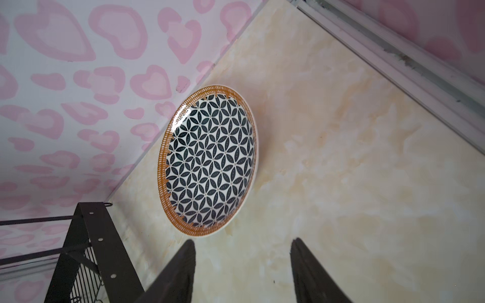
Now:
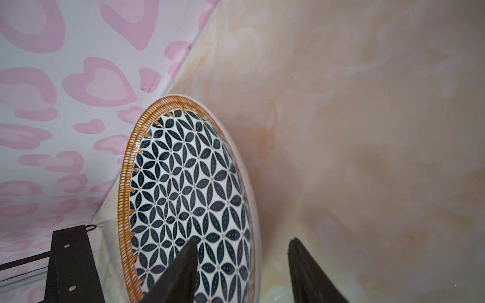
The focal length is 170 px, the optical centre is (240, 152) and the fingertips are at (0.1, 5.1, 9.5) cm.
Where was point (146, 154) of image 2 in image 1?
[182, 127]
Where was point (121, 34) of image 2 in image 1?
[174, 53]
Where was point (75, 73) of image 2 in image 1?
[140, 73]
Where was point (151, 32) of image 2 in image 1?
[191, 54]
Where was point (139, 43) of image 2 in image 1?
[183, 60]
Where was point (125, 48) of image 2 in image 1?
[174, 61]
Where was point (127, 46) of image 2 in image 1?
[176, 60]
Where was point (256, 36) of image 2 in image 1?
[257, 60]
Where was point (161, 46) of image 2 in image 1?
[195, 63]
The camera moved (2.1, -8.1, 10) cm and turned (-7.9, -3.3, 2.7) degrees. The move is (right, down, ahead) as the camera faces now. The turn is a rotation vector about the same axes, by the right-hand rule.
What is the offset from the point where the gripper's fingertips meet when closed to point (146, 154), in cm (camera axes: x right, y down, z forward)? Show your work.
Match in image 1: (182, 127)
Lens distortion: small
With the camera's turn undone = (182, 127) rotated by (7.9, 3.3, -2.7) degrees = (190, 106)
Shift in y = 106 - 154 = -48 px
Pixels from centre = 106 - 152 = -46 px
Depth = (focal length * move down - pixels from centre * move ahead) / shift = (170 * (-8.1) - (-46) * 10) / (-48) = (-1377 - (-460)) / (-48) = -917 / (-48) = 19.1 cm
Right of the camera = (x - centre x) * depth / focal length = (146 - 240) * 19.1 / 170 = -10.6 cm
Down from the camera = (y - centre y) * depth / focal length = (154 - 152) * 19.1 / 170 = 0.2 cm
From the fingertips = (right, down, depth) - fingertips = (-10.6, 0.2, 19.1) - (0.1, 5.1, 9.5) = (-10.7, -4.9, 9.6) cm
Would closing now pinch that exact spot? no
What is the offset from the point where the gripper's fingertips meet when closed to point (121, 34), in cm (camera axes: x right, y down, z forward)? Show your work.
Match in image 1: (174, 53)
Lens distortion: small
With the camera's turn undone = (174, 53) rotated by (7.9, 3.3, -2.7) degrees = (174, 25)
Shift in x = 174 - 121 = 53 px
Pixels from centre = 174 - 240 = -66 px
Depth = (focal length * move right - pixels from centre * move ahead) / shift = (170 * 2.1 - (-66) * 10) / 53 = (357 - (-660)) / 53 = 1017 / 53 = 19.2 cm
Right of the camera ~ -13.5 cm
Down from the camera ~ -12.4 cm
From the fingertips = (right, down, depth) - fingertips = (-13.5, -12.4, 19.2) - (0.1, 5.1, 9.5) = (-13.6, -17.5, 9.7) cm
Would closing now pinch that exact spot? no
